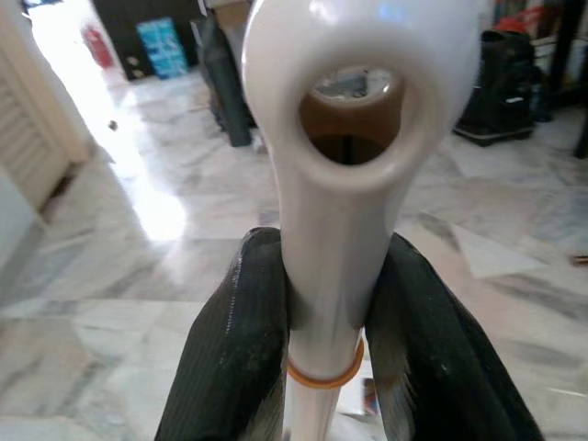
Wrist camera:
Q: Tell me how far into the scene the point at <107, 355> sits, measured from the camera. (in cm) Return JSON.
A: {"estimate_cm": 100.3}
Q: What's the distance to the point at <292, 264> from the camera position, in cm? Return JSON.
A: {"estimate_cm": 7.3}
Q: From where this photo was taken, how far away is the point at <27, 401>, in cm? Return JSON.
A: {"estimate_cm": 93.7}
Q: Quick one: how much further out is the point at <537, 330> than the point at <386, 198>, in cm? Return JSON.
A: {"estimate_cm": 80.1}
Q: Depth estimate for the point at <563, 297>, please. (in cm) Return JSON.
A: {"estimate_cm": 91.1}
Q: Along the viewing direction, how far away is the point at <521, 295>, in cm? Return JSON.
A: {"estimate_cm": 93.0}
